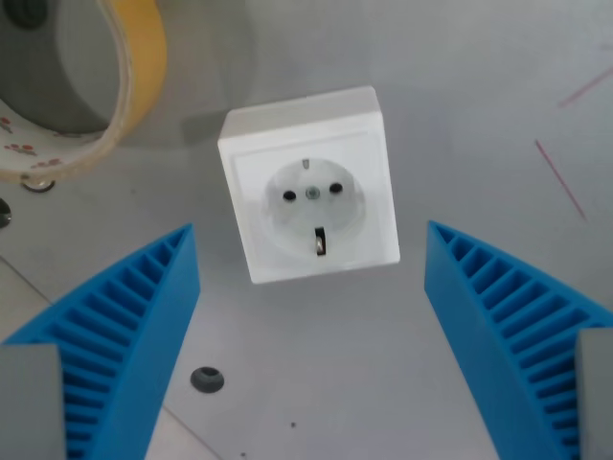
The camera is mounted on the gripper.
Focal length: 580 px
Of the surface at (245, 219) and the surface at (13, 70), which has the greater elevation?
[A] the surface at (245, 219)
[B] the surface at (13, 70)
A

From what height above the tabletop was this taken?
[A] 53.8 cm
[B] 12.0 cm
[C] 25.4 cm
C

